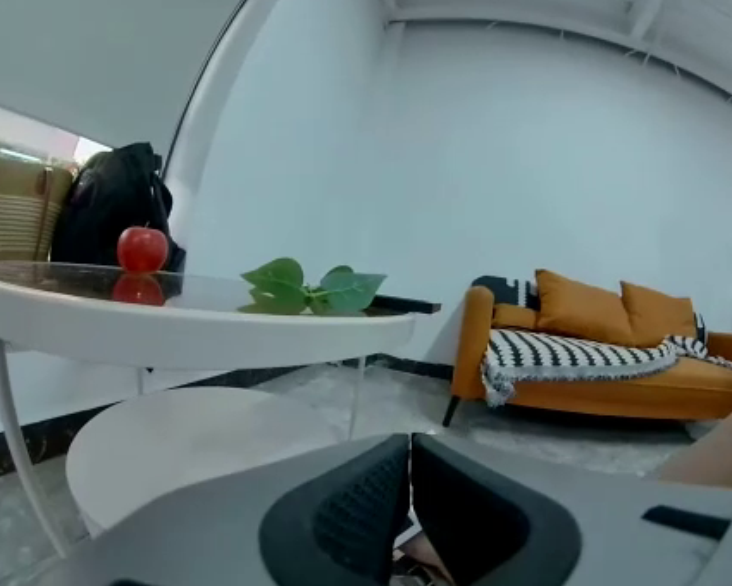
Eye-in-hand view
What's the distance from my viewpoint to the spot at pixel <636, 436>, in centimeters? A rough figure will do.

Roughly 70 cm from the viewpoint.

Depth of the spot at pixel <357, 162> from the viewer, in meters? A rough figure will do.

Looks like 1.67 m.

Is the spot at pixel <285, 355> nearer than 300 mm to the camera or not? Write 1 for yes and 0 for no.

1

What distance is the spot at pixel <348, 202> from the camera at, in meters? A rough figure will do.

Depth: 1.64 m.

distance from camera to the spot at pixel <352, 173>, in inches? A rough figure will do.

Depth: 64 in.

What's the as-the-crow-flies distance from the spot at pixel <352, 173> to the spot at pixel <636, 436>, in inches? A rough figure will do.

About 84 in.

